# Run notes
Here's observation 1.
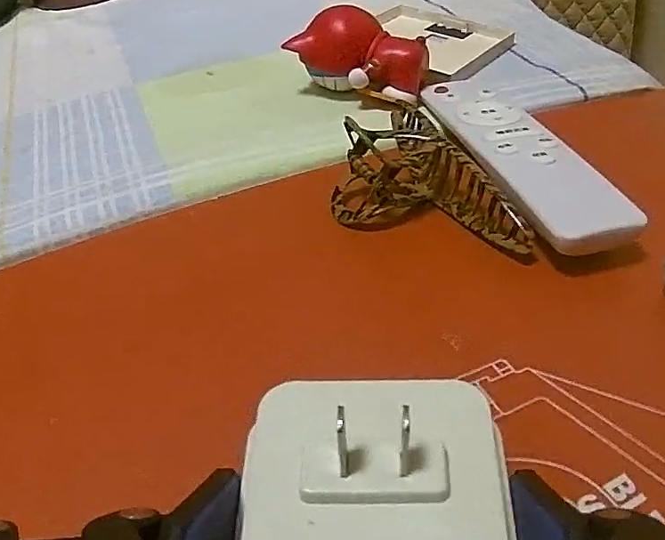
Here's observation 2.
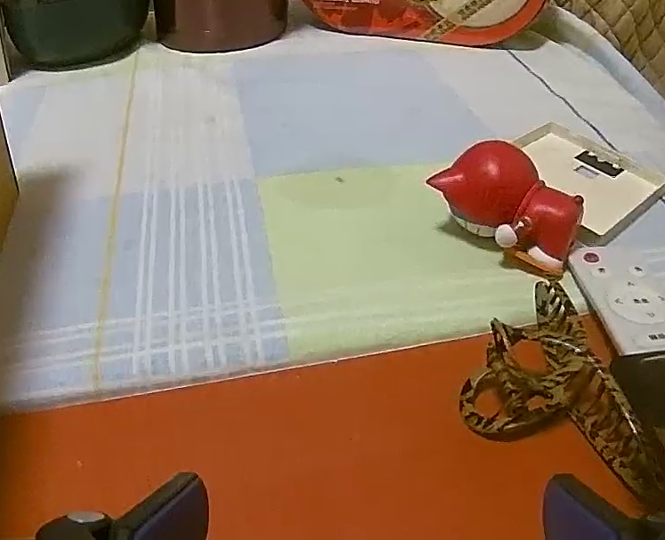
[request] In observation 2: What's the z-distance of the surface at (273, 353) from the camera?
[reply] 25.5 cm.
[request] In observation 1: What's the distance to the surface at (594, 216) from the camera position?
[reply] 22.5 cm.
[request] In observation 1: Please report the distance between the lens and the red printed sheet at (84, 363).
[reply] 20.5 cm.
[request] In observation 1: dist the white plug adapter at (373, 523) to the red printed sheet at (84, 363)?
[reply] 12.3 cm.
